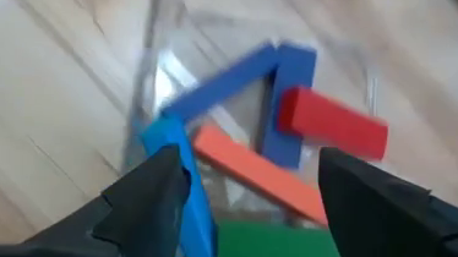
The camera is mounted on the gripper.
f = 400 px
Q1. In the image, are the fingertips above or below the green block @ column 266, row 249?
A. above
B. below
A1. A

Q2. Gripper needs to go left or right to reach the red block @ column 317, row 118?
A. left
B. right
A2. B

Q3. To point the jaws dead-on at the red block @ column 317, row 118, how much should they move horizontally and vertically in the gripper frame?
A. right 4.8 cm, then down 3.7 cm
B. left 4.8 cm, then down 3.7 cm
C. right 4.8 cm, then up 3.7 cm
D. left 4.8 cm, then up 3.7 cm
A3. A

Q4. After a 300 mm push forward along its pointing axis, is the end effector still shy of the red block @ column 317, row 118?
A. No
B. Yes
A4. A

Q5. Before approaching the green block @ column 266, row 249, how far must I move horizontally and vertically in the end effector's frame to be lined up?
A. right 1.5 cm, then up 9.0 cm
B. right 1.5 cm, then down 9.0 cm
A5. B

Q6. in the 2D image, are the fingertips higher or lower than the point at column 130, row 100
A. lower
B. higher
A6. A

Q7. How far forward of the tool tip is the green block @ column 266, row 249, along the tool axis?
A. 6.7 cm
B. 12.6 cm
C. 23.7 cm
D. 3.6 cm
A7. A

